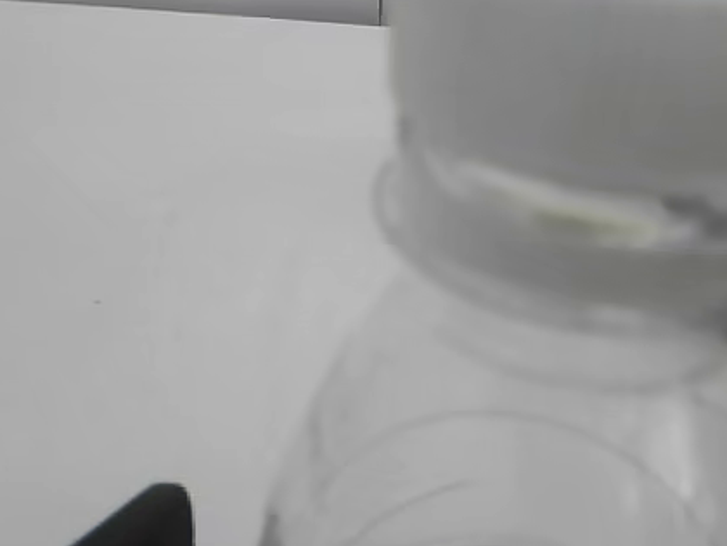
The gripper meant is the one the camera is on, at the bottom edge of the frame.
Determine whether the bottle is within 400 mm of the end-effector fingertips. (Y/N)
Y
